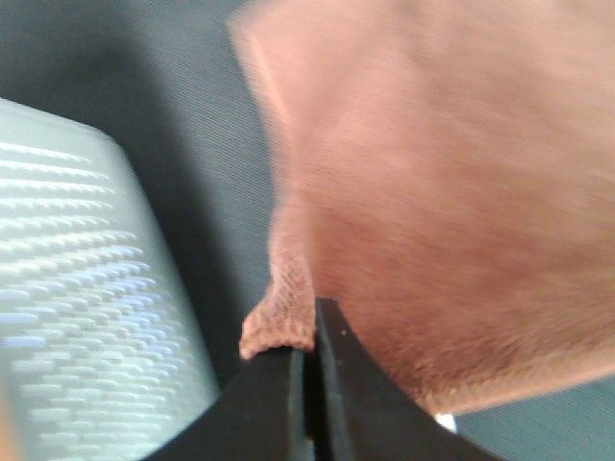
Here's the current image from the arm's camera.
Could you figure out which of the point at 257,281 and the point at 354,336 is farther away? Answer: point at 257,281
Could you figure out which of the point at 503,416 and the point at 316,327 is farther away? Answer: point at 503,416
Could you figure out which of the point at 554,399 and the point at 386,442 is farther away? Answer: point at 554,399
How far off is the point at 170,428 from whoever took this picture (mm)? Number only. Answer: 267
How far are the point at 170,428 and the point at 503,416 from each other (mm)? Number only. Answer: 196
